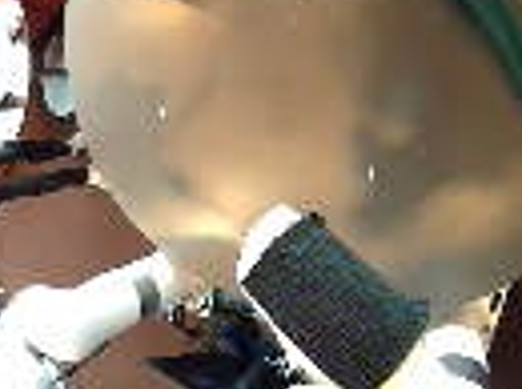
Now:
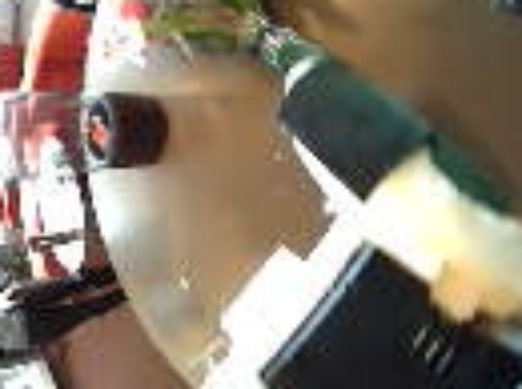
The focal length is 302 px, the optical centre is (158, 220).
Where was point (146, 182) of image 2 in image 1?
[143, 9]
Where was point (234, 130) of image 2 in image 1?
out of view
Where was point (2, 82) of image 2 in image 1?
out of view
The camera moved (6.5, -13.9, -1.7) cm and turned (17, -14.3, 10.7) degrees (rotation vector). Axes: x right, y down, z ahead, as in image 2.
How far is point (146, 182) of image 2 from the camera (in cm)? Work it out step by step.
In image 1: (143, 9)
Lens distortion: too large to triangulate
Estimated depth ≈ 53.4 cm
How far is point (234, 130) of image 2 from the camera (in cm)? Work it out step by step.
In image 1: out of view, so can't triangulate
Estimated depth ≈ 35.4 cm
